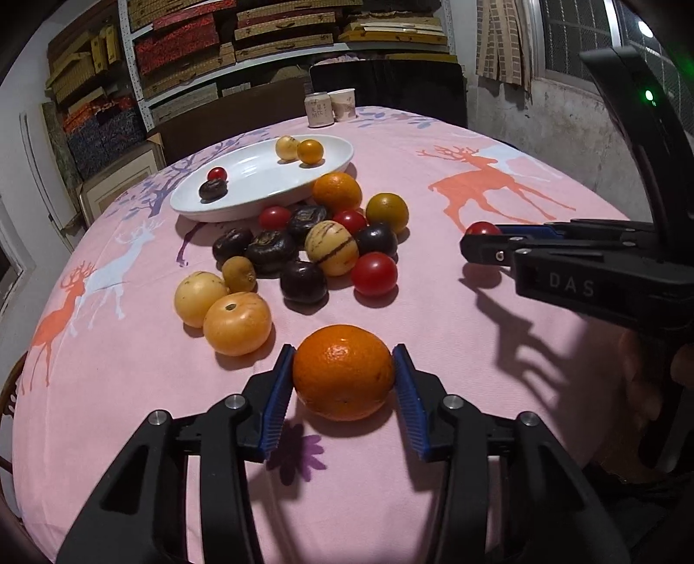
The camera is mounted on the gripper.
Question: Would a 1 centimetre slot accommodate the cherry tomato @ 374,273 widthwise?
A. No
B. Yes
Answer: A

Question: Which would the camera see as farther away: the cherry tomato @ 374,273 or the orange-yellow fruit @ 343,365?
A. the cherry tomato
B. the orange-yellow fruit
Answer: A

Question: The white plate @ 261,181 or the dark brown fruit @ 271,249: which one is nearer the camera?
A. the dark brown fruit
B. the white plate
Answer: A

